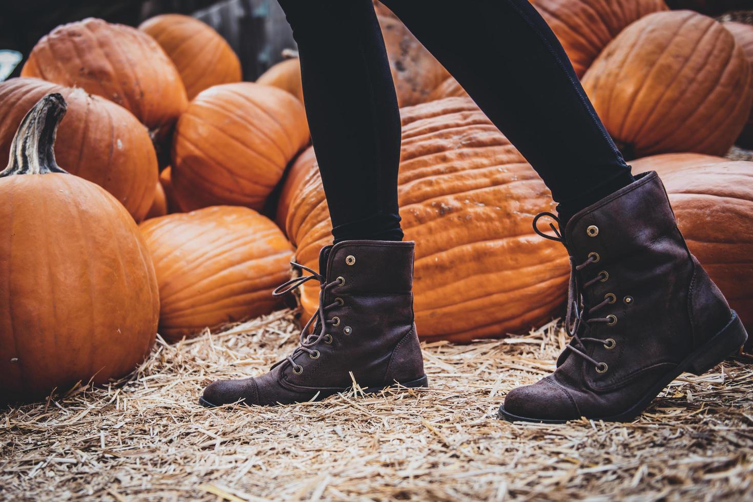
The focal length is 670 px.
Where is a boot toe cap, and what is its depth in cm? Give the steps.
Location: (539, 403)
Opposite edges: (499, 407), (575, 403)
Apparent span = √((575 − 499)² + (407 − 403)²) = 76 px
Actual span ≈ 7.8 cm
Depth = focal length × actual span / apparent span = 670 × 7.8 / 76 = 68.8 cm
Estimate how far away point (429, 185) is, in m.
1.114
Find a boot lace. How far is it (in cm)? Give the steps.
Location: (578, 301)
Opposite edges: (554, 215), (602, 372)
Apparent span = √((602 − 554)² + (372 − 215)²) = 164 px
Actual span ≈ 18.0 cm
Depth = focal length × actual span / apparent span = 670 × 18.0 / 164 = 73.5 cm
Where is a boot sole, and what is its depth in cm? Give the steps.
Location: (368, 391)
Opposite edges: (201, 404), (427, 384)
Apparent span = √((427 − 201)² + (404 − 384)²) = 227 px
Actual span ≈ 28.7 cm
Depth = focal length × actual span / apparent span = 670 × 28.7 / 227 = 84.7 cm
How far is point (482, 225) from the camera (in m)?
1.068
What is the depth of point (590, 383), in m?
0.690
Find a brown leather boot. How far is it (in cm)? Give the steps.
Location: (628, 312)
Opposite edges: (587, 416), (662, 186)
Apparent span = √((662 − 587)² + (416 − 186)²) = 242 px
Actual span ≈ 24.9 cm
Depth = focal length × actual span / apparent span = 670 × 24.9 / 242 = 68.9 cm
